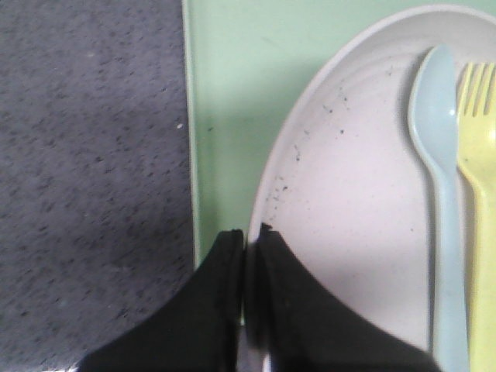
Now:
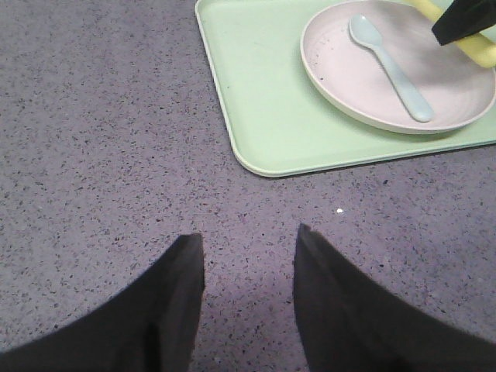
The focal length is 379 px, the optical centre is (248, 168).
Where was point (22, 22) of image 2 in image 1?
out of view
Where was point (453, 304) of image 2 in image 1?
out of view
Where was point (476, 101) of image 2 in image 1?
out of view
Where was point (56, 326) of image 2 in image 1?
out of view
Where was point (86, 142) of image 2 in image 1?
out of view
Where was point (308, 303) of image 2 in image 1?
on the gripper
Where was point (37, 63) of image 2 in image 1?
out of view
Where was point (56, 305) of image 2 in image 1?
out of view
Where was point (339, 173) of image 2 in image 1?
hidden
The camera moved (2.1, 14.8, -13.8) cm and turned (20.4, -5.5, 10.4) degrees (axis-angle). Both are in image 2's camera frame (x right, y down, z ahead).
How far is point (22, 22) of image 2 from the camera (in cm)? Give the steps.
In image 1: out of view, so can't triangulate
Depth ≈ 41.2 cm
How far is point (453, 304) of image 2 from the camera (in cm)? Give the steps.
In image 1: out of view, so can't triangulate
Depth ≈ 27.2 cm
